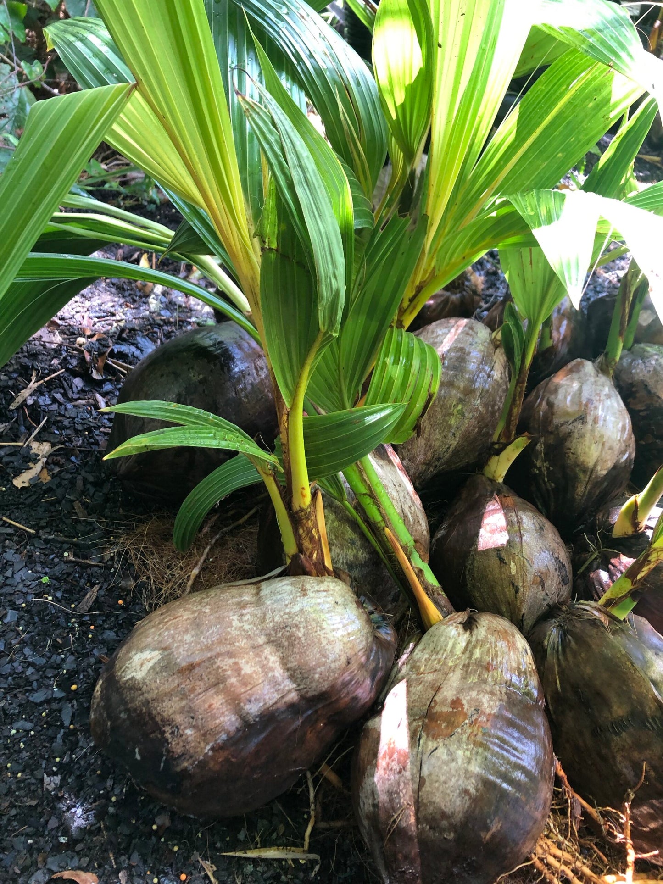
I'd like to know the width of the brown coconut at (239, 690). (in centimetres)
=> Somewhere near 20.0 cm.
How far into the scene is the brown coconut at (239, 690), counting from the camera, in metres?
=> The brown coconut at (239, 690) sits about 0.651 m away.
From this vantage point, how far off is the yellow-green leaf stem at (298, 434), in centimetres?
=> The depth is 66.6 cm.
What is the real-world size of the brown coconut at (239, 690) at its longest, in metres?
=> It comes to about 0.288 m.
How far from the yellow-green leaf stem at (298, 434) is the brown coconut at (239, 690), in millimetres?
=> Straight line: 241 mm.
